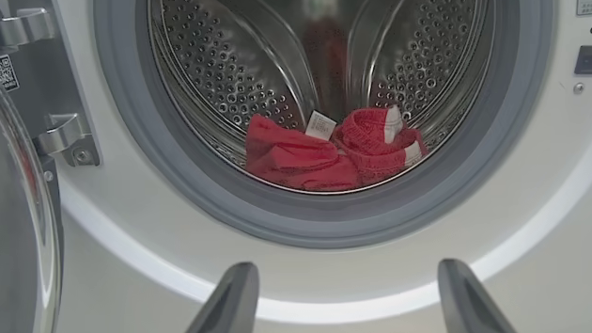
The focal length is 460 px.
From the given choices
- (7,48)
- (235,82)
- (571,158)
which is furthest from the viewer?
(235,82)

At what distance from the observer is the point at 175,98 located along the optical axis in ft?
1.302

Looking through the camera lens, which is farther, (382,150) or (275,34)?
(275,34)

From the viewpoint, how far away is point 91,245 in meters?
0.379

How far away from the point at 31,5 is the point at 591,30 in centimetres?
38.3

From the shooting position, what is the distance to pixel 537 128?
0.353 metres

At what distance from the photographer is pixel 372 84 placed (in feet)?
2.210

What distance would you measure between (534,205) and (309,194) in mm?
202

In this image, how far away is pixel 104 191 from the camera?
1.250 feet

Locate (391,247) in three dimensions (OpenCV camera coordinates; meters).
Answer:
(0.086, 0.074, 0.402)

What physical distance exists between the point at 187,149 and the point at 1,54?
0.134m

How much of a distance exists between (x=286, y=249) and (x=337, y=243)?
0.047 meters

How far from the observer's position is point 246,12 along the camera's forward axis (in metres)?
0.669

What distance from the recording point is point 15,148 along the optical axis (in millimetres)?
198

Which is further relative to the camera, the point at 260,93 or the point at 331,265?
the point at 260,93

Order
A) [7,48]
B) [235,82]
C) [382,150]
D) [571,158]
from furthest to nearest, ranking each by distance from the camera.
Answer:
[235,82], [382,150], [571,158], [7,48]

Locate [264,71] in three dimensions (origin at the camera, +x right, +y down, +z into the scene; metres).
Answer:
(-0.043, -0.129, 0.660)

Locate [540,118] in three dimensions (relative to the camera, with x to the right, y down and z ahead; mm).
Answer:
(192, -38, 350)

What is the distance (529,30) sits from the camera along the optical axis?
31.9 cm

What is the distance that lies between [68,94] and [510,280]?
1.283ft

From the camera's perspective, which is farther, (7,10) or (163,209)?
(163,209)

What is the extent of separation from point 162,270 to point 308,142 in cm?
18.2

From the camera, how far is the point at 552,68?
334 mm
